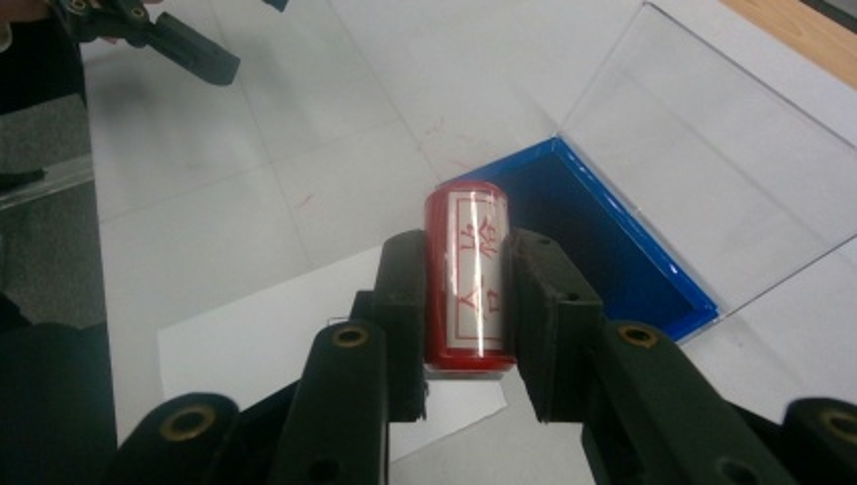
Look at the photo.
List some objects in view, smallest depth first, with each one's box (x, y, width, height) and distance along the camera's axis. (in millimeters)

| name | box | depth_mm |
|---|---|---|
| white paper sheet | [158, 249, 347, 210] | 217 |
| blue box | [461, 137, 257, 203] | 249 |
| clear plastic lid | [560, 4, 297, 311] | 264 |

